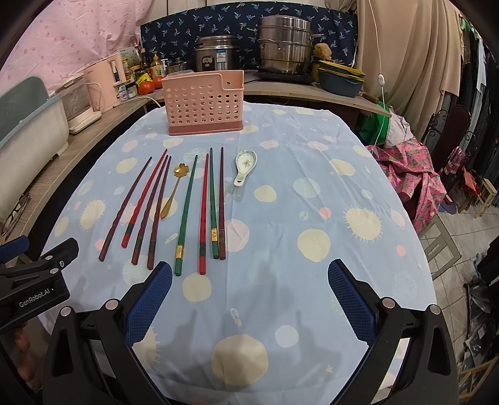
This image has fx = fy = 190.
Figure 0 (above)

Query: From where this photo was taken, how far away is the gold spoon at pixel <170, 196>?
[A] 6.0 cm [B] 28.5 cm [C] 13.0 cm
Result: B
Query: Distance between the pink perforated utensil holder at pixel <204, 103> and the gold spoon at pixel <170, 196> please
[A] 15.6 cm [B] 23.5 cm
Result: B
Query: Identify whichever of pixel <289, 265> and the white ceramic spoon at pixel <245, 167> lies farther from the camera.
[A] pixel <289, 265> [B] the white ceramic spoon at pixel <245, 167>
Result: B
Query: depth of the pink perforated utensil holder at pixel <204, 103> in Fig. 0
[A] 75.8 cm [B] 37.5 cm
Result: B
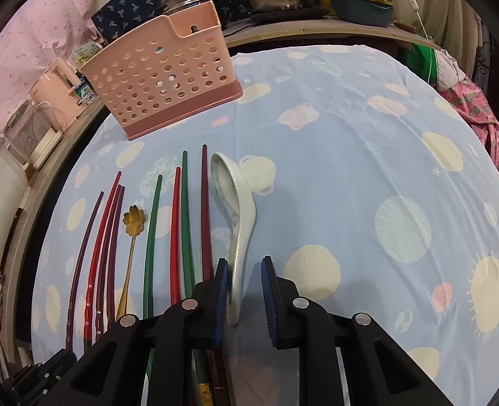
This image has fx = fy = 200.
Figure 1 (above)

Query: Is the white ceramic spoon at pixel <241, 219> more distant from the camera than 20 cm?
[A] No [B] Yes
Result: A
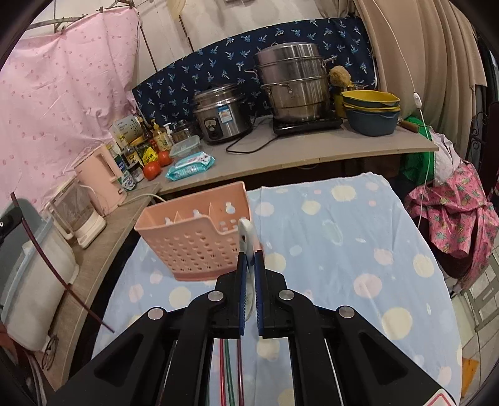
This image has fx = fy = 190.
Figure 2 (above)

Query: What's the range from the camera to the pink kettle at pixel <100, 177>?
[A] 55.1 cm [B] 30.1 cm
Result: A
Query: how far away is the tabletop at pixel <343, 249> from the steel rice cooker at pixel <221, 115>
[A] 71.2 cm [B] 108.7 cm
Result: A
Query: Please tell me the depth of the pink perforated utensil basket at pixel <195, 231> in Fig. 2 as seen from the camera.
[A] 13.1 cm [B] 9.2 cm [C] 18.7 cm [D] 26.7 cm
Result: D
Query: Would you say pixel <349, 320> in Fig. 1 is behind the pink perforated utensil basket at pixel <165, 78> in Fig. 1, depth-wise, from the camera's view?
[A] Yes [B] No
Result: B
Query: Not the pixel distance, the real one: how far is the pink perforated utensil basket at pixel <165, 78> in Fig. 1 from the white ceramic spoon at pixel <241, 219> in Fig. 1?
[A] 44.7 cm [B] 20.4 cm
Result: B
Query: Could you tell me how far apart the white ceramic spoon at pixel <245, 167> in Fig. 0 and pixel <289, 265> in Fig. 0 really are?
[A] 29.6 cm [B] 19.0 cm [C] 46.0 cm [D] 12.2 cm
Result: B
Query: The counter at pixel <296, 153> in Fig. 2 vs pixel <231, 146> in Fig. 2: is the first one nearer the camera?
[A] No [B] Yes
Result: B
